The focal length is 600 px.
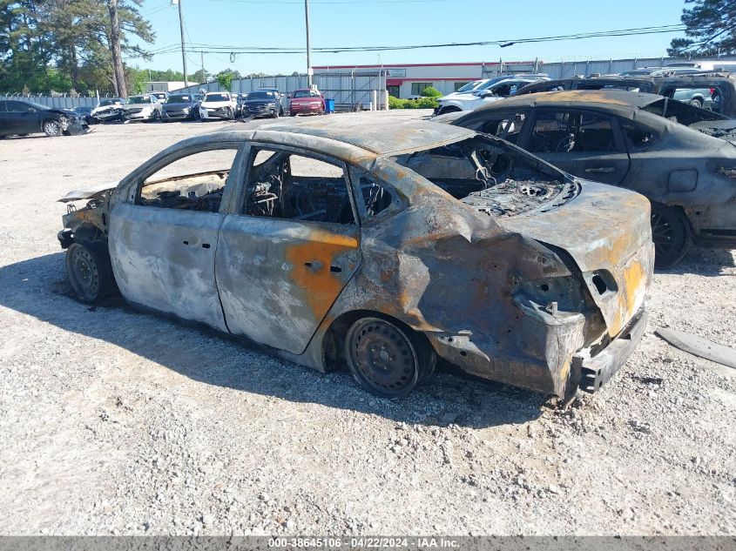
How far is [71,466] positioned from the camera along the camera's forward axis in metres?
3.19

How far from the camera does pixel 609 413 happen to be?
3529 millimetres

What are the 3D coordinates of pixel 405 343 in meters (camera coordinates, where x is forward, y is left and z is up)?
(3.50, -0.22, -0.40)

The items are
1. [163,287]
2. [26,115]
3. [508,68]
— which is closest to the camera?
[163,287]

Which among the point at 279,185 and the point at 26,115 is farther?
the point at 26,115

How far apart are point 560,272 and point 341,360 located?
1622mm

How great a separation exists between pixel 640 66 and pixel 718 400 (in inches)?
1341

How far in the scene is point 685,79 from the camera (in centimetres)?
971

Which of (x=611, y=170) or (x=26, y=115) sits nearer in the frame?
(x=611, y=170)

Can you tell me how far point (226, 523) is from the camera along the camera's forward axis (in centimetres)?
275

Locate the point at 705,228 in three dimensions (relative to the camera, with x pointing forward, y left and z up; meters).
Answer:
(5.78, -3.26, 0.46)

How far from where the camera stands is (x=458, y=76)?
5312cm

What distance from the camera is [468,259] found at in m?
3.21

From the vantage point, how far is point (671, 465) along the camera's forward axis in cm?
308

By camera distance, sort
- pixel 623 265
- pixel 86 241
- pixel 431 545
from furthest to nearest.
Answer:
pixel 86 241
pixel 623 265
pixel 431 545

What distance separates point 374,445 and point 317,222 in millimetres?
1389

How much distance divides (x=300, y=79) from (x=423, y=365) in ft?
142

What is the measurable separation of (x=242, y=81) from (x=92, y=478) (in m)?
52.2

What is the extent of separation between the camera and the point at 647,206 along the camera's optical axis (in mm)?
4027

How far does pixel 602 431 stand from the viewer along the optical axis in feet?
11.0

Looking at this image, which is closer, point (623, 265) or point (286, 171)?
point (623, 265)

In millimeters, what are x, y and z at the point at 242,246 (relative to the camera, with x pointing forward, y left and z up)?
(3953, 831, 190)

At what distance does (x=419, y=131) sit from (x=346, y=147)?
2.49ft
